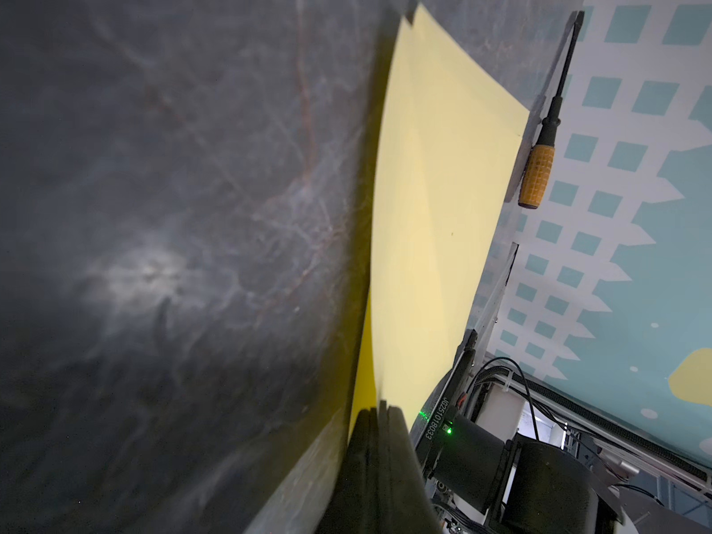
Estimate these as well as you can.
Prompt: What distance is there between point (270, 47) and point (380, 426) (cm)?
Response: Around 8.4 centimetres.

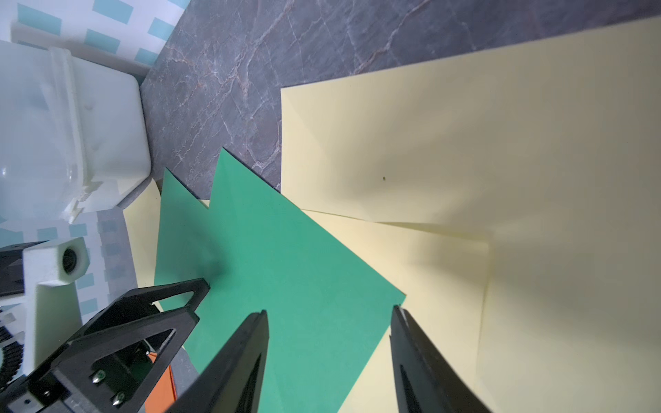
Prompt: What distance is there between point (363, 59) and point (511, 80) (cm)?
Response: Around 7.0 centimetres.

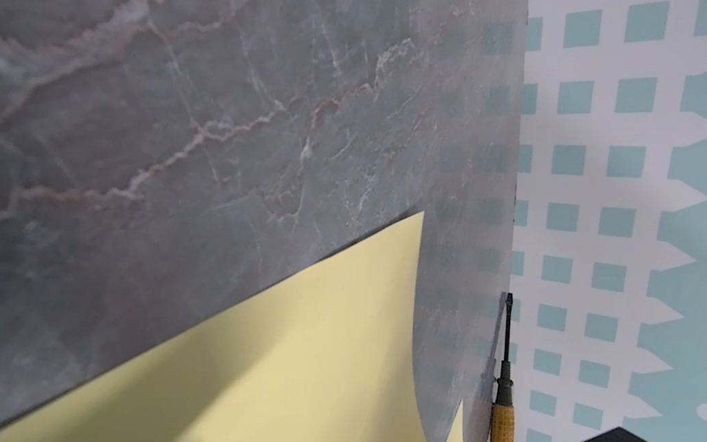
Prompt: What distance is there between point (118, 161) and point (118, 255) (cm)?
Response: Around 1.4 centimetres.

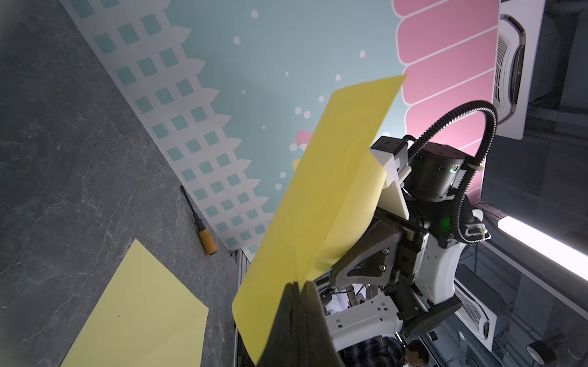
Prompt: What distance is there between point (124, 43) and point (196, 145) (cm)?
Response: Around 23.2 centimetres.

